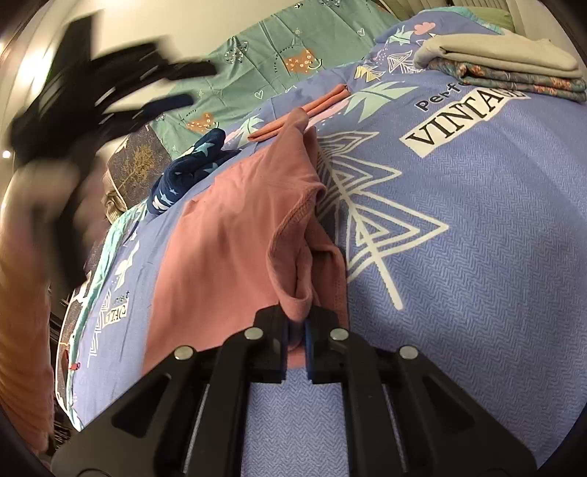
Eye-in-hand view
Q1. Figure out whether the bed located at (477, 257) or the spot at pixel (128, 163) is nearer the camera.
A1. the bed located at (477, 257)

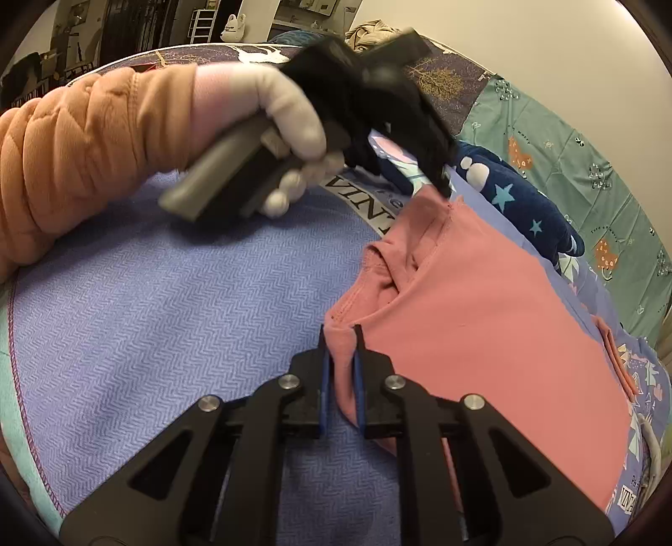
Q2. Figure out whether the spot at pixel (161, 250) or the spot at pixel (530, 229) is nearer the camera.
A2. the spot at pixel (161, 250)

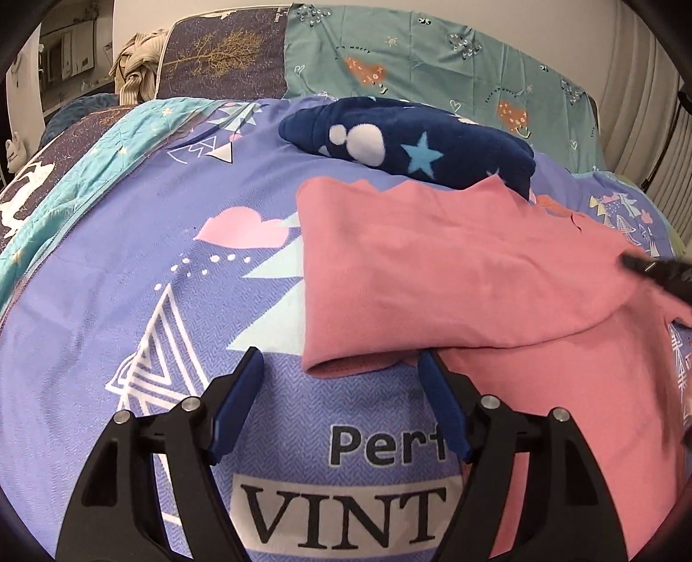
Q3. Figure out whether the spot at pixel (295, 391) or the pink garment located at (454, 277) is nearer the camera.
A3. the spot at pixel (295, 391)

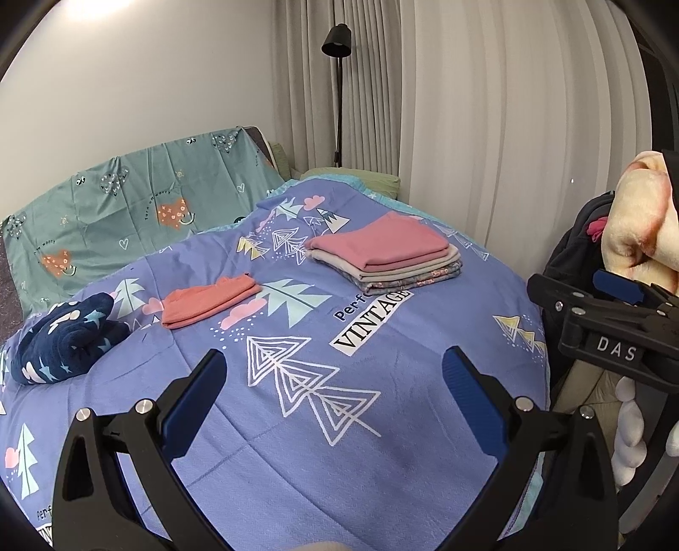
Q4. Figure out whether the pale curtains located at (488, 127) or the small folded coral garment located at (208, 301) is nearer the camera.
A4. the small folded coral garment

